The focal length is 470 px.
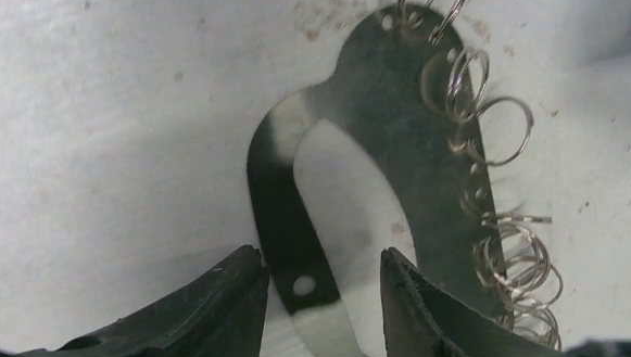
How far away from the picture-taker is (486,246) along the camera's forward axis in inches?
7.04

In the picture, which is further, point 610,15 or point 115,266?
point 610,15

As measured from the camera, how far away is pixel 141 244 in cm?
14.0

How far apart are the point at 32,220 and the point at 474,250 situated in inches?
5.79

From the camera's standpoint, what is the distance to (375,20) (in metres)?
0.140

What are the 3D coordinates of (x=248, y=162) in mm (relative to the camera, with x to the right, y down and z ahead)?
(-20, -5, 142)

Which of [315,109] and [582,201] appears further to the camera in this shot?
[582,201]

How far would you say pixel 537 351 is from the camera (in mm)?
69

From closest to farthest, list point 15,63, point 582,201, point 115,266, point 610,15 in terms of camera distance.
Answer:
1. point 15,63
2. point 115,266
3. point 610,15
4. point 582,201

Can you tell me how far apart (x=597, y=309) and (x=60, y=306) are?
0.723 feet

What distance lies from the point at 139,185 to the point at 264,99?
0.043m

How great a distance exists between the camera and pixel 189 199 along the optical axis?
140mm

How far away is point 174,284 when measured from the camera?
14.7 cm

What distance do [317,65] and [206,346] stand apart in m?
0.086

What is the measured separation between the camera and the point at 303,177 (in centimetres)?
14.9

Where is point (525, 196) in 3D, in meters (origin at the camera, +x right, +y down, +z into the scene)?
(0.081, 0.007, 0.177)

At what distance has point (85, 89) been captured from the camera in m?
0.124

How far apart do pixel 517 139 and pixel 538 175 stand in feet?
0.062

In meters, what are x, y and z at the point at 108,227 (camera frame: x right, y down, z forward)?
(-0.059, 0.014, 0.136)

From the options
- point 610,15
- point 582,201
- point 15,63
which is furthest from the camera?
point 582,201

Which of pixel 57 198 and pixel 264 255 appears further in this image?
pixel 264 255

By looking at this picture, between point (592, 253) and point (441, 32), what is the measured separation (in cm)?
12.3

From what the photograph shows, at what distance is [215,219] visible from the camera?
145 millimetres
